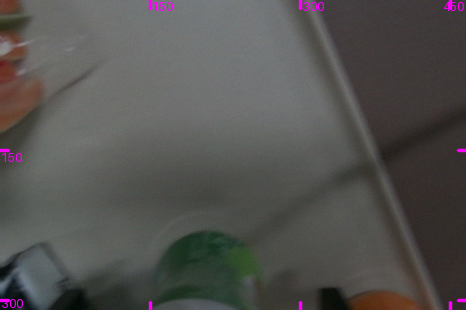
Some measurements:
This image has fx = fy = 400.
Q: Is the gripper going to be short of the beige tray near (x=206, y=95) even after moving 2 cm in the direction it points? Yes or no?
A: Yes
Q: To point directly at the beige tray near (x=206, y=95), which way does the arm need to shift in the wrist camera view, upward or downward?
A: Up
